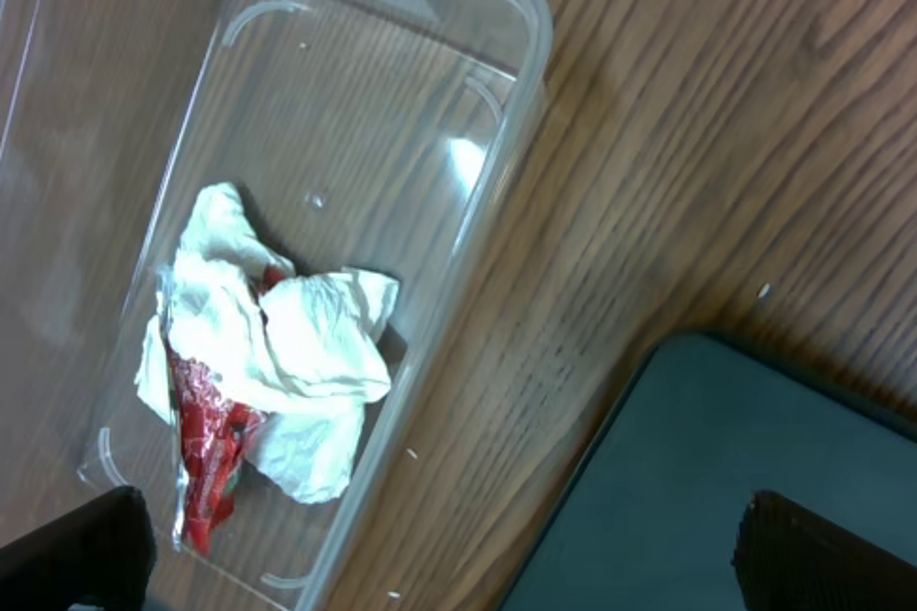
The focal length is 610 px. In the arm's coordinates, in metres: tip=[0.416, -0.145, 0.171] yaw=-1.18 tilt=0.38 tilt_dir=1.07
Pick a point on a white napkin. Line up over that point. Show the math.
White napkin: pixel (299, 366)
Where the gripper would land: (544, 326)
Gap right in the picture ≈ -0.100 m
Gap up in the picture ≈ -0.017 m
Picture right, in the arm's axes = (cos(yaw), sin(yaw)) = (cos(-1.18), sin(-1.18)) = (0.381, -0.925)
Picture up, in the arm's axes = (-sin(yaw), cos(yaw)) = (0.925, 0.381)
Move = gap right × picture right + gap up × picture up = -0.100 × (0.381, -0.925) + (-0.017) × (0.925, 0.381) = (-0.054, 0.086) m
Target = tip + move = (0.416, -0.145) + (-0.054, 0.086) = (0.362, -0.059) m
Length of the move = √((-0.054)² + 0.086²) = 0.102 m
Lined up before the move (within 0.02 m)? 0.102 ≥ 0.02, so no
